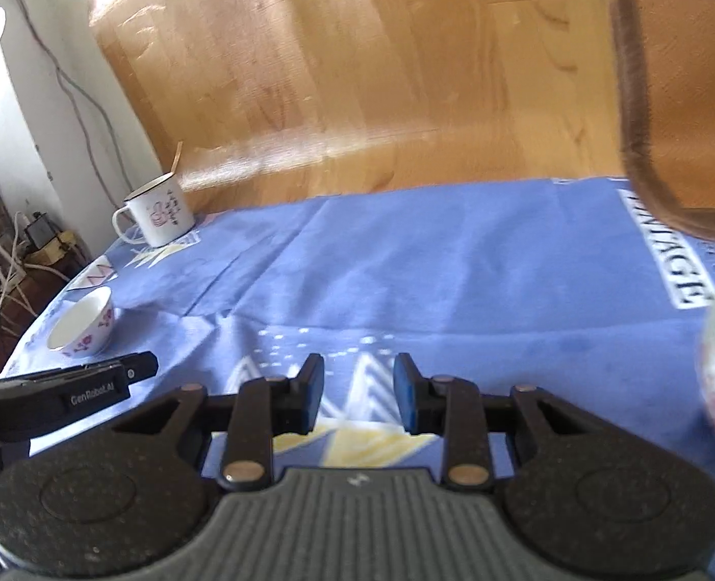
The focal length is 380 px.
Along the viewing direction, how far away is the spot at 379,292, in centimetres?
The spot at 379,292 sits about 26.5 centimetres away.
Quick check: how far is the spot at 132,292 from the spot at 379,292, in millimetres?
Straight line: 302 millimetres.
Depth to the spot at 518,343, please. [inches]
Close to 7.6 inches.
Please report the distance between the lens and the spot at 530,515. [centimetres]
About 4.5 centimetres.
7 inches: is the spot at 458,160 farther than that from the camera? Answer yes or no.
yes
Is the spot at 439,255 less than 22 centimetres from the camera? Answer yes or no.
no
